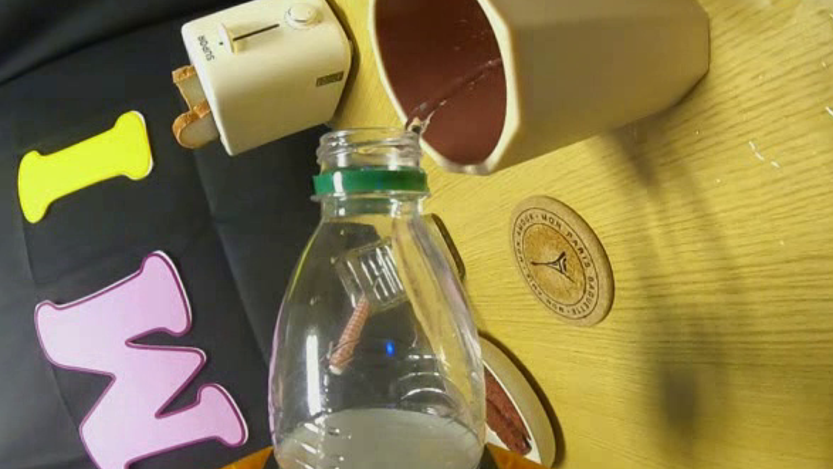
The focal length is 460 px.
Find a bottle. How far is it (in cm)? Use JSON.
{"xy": [378, 347], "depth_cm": 10.6}
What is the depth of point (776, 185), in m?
0.129
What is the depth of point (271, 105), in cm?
43.3
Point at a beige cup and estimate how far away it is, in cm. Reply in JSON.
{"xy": [541, 37], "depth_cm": 9.0}
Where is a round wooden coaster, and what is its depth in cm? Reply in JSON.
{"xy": [561, 257], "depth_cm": 28.1}
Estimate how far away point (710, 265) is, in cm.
17.7
